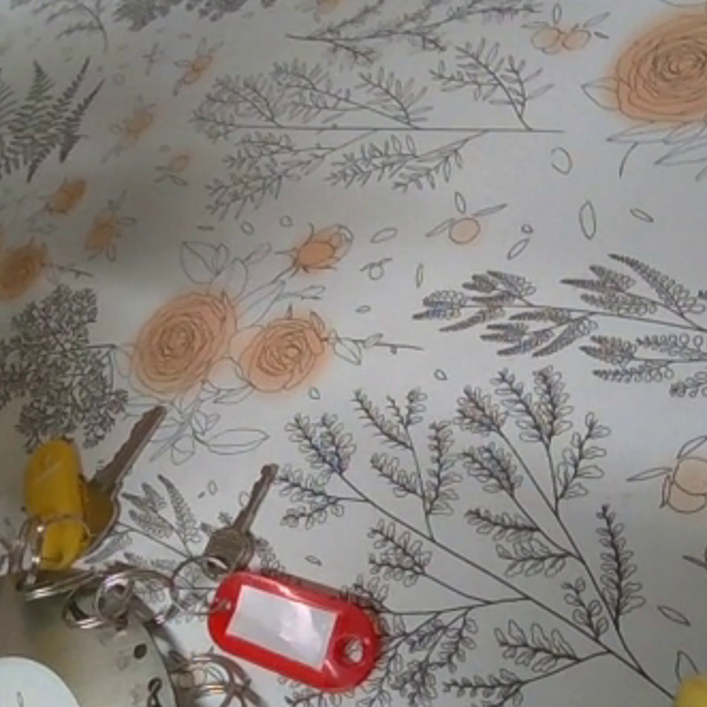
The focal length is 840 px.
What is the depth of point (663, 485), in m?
0.186
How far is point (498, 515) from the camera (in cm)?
20.1
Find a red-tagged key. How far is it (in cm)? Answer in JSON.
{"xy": [293, 635], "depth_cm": 20.9}
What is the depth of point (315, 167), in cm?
29.2
